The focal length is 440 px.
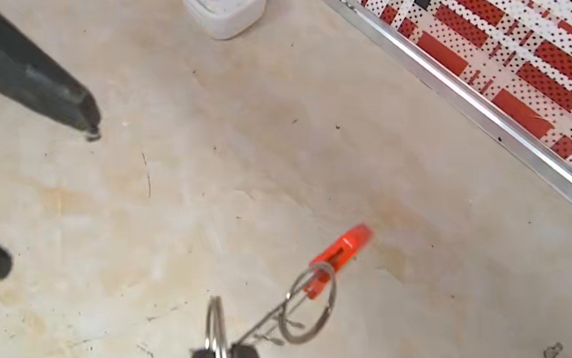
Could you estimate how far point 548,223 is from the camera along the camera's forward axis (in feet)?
1.618

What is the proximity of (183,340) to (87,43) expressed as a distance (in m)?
0.335

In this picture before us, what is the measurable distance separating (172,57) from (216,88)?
0.067 m

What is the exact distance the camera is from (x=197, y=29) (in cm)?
52.9

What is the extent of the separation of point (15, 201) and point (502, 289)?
0.459 metres

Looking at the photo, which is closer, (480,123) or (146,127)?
(146,127)

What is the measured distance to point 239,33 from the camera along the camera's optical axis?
0.538m

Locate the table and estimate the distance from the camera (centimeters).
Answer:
(266,157), 46.4 centimeters

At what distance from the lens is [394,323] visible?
1.358ft

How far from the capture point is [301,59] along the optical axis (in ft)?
1.758

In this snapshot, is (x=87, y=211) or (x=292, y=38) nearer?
(x=87, y=211)

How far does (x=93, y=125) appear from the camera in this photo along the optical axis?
0.094 meters

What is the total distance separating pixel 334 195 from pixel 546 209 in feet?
0.718

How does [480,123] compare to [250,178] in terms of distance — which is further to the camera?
[480,123]

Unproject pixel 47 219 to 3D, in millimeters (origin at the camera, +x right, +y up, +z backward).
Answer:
(-224, -35, -390)

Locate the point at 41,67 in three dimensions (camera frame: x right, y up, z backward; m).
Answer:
(-0.050, 0.021, -0.083)

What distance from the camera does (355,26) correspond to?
0.579 meters

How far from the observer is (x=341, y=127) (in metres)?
0.500
